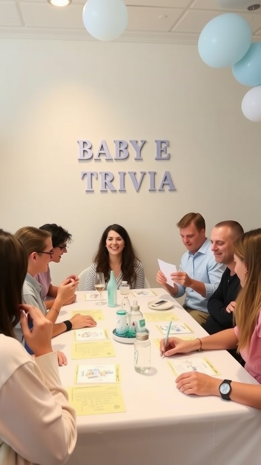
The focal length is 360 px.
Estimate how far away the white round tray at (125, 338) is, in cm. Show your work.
Edge pixels: (112, 334), (135, 341)
Physical size ≈ 11.5 cm
Size in pixels = √((135 - 112)² + (341 - 334)²) = 24 px
Distance from the camera = focal length · physical size / size in pixels = 360 · 11.5 / 24 = 172.5 cm
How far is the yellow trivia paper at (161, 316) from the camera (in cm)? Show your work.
Edge pixels: (144, 317), (176, 315)
Physical size ≈ 18.6 cm
Size in pixels = √((176 - 144)² + (317 - 315)²) = 32 px
Distance from the camera = focal length · physical size / size in pixels = 360 · 18.6 / 32 = 209.3 cm
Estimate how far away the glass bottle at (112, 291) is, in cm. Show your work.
Edge pixels: (112, 270), (112, 307)
Physical size ≈ 24.1 cm
Size in pixels = 307 - 270 = 37 px
Distance from the camera = focal length · physical size / size in pixels = 360 · 24.1 / 37 = 234.5 cm
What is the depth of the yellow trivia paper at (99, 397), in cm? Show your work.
Edge pixels: (69, 402), (122, 397)
Physical size ≈ 18.6 cm
Size in pixels = √((122 - 69)² + (402 - 397)²) = 53 px
Distance from the camera = focal length · physical size / size in pixels = 360 · 18.6 / 53 = 126.3 cm
